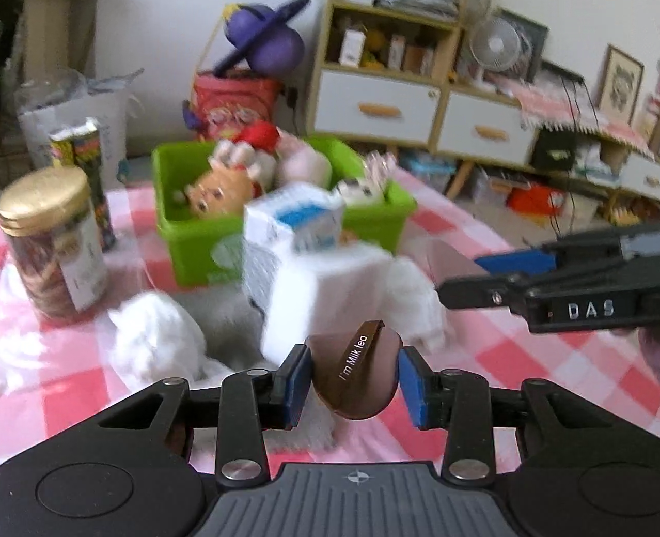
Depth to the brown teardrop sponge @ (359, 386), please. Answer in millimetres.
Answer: Approximately 137 mm.
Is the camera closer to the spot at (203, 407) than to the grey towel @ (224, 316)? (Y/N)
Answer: Y
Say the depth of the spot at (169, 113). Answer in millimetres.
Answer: Roughly 1210 mm.
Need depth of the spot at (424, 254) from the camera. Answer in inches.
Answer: 16.4 in.
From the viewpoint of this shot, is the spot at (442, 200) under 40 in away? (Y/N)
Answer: Y
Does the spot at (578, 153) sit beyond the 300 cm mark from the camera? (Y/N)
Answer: N
